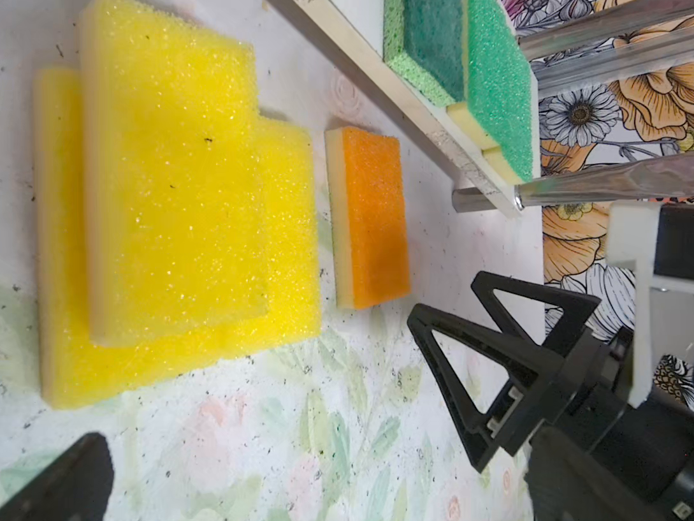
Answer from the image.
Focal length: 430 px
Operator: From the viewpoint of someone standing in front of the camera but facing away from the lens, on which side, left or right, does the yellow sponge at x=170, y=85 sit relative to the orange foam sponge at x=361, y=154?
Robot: left
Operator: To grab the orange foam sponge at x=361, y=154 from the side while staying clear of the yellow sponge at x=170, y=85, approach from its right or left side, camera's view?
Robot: right
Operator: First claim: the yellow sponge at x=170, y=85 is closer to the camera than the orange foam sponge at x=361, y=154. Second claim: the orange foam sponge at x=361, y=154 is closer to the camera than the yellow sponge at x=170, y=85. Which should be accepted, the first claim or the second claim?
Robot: the first claim
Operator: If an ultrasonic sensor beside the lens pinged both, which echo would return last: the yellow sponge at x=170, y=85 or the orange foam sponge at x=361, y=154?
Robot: the orange foam sponge
